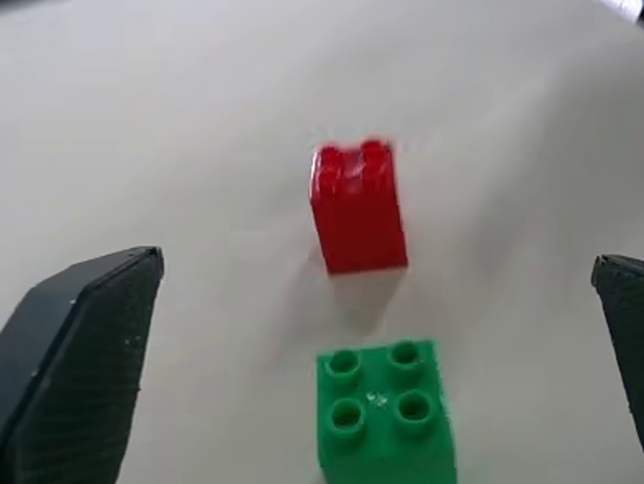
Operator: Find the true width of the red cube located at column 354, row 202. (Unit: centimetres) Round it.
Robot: Approximately 3 centimetres.
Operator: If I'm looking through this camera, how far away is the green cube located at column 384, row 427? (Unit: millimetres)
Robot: Approximately 150 millimetres.
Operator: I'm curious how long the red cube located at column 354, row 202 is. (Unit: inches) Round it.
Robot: Approximately 2 inches.
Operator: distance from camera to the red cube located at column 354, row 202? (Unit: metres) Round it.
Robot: Approximately 0.23 metres.
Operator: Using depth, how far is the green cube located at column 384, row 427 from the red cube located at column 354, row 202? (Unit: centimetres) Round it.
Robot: Approximately 10 centimetres.
